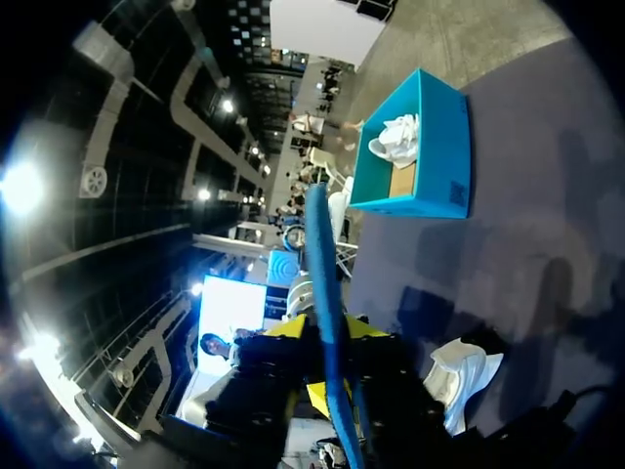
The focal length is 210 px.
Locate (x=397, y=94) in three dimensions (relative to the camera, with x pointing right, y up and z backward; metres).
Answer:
(0.176, 0.359, -0.390)

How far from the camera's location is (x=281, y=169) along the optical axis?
20.553ft

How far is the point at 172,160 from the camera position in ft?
12.444

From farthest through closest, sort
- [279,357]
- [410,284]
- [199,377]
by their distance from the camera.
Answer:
[199,377]
[410,284]
[279,357]

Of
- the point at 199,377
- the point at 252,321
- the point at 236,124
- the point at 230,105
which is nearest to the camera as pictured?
the point at 252,321

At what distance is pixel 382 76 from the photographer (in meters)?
2.785

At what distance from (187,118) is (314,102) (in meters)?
4.132

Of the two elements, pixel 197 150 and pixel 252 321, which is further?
pixel 197 150

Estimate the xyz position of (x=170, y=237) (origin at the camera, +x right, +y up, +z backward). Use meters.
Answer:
(-4.096, 0.059, -4.271)

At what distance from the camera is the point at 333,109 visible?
5.794m

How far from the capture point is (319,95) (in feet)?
18.657

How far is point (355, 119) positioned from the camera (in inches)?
160.45

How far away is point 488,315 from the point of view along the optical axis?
0.245 m

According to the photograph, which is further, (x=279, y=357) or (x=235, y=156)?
(x=235, y=156)

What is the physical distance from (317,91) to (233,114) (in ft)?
9.775

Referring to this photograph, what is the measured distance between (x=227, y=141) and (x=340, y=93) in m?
4.158

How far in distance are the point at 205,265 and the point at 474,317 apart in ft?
21.479

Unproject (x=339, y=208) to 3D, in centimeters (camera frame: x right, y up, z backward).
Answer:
(10.9, 26.4, -170.8)

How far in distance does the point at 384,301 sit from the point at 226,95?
7.214m

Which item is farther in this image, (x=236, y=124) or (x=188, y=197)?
(x=236, y=124)

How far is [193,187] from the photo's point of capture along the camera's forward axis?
4.902 meters

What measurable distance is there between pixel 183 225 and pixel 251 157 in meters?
3.315

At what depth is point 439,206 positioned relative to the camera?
31.9 cm
